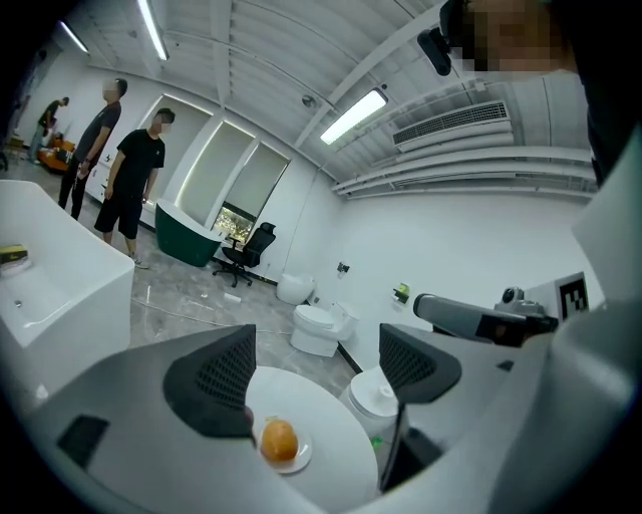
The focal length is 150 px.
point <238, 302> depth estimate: 6.0 feet
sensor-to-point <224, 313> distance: 4.8 feet
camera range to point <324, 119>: 6.1 feet
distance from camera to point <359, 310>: 6.4 feet
